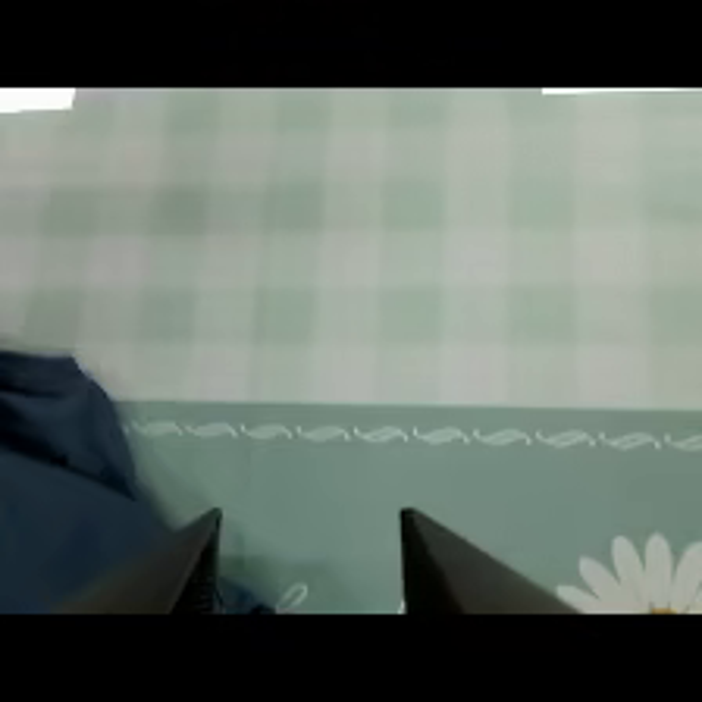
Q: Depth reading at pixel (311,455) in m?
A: ~0.442 m
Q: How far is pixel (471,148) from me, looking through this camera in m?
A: ~0.484 m
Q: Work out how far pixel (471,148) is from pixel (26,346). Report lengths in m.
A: ~0.332 m
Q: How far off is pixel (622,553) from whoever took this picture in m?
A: ~0.395 m
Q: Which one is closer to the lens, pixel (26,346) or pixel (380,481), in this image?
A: pixel (380,481)
